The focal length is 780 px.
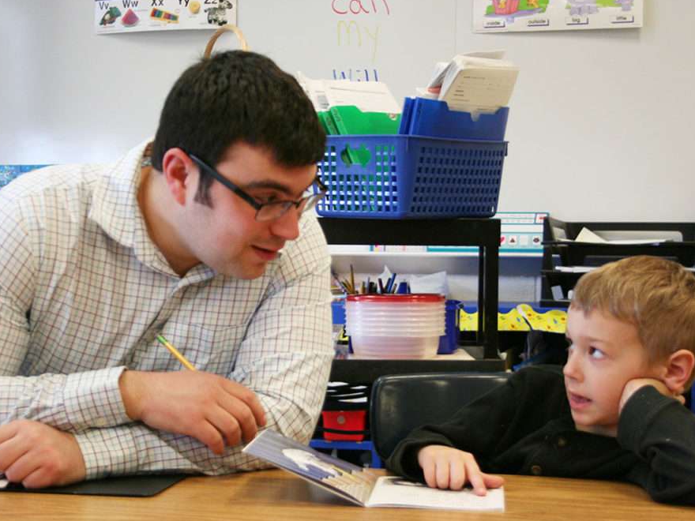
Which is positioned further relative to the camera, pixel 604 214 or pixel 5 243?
pixel 604 214

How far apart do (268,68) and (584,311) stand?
22.7 inches

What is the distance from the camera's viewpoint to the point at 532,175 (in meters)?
3.35

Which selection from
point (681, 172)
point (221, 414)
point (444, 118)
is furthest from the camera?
point (681, 172)

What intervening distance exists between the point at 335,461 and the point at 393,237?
705 mm

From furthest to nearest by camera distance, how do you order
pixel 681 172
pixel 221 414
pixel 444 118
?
1. pixel 681 172
2. pixel 444 118
3. pixel 221 414

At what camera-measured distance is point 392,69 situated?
135 inches

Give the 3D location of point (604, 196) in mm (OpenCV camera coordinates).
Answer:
(1085, -272, 3305)

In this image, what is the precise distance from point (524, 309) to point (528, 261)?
0.47 meters

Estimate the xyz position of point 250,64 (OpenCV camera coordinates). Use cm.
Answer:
(-13, -27, 107)

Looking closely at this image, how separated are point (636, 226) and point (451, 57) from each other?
1.05 metres

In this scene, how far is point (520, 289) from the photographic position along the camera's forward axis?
3384mm

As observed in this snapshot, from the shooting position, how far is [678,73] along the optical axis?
327 cm

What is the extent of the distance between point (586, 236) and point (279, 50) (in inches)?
61.7

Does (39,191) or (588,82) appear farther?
(588,82)

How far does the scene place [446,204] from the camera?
1.62m

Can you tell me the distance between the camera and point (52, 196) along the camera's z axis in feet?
3.64

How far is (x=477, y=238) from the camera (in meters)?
1.63

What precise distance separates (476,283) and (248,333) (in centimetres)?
232

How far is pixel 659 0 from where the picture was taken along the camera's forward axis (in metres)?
3.27

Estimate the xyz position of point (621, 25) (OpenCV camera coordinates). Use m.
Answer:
(1.15, -0.98, 3.28)

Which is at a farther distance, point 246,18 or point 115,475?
point 246,18

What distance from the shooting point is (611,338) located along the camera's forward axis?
1121mm
